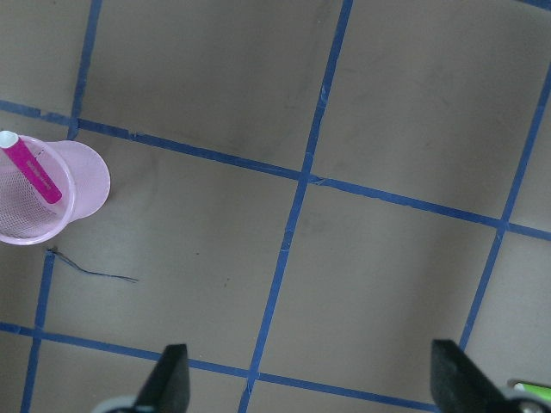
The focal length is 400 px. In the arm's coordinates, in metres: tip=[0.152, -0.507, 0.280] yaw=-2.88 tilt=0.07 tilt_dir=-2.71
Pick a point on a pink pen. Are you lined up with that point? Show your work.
Pink pen: pixel (12, 144)
Going straight down, the gripper lands at: (271, 233)
Error right in the picture: about -0.199 m
Error up in the picture: about 0.095 m
Picture right, in the arm's axes = (cos(yaw), sin(yaw)) = (cos(-2.88), sin(-2.88)) = (-0.966, -0.259)
Picture up, in the arm's axes = (-sin(yaw), cos(yaw)) = (0.259, -0.966)
Move = error right * picture right + error up * picture up = -0.199 * (-0.966, -0.259) + 0.095 * (0.259, -0.966) = (0.217, -0.040) m
New position = tip + move = (0.152, -0.507) + (0.217, -0.040) = (0.369, -0.547) m
Distance to move = sqrt(0.217^2 + (-0.040)^2) = 0.221 m
Lined up (within 0.02 m)? 0.221 >= 0.02, so no
